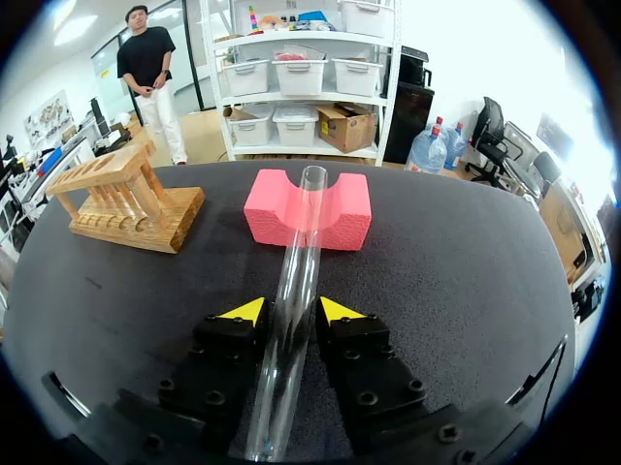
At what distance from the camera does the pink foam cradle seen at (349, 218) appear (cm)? about 12.1 centimetres
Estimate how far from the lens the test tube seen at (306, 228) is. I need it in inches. about 5.3 inches
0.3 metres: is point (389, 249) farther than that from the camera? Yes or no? no
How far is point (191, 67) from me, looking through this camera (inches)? about 84.6 inches
